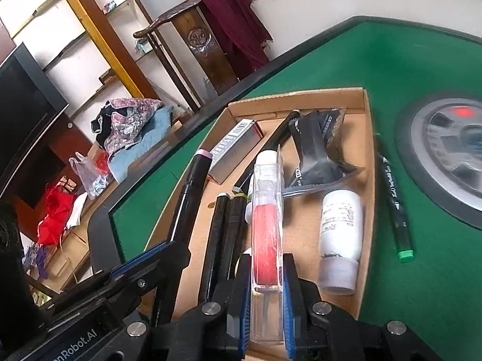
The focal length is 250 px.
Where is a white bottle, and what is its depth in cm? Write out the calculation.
Position in the image: (341, 220)
Opposite edges: (318, 240), (362, 244)
Apparent size = √((362 − 318)² + (244 − 240)²) = 44 px
True size ≈ 3.1 cm
Distance = focal length × true size ÷ apparent size = 250 × 3.1 ÷ 44 = 17.6 cm
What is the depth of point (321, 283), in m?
0.156
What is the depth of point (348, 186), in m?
0.213
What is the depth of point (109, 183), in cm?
131.5
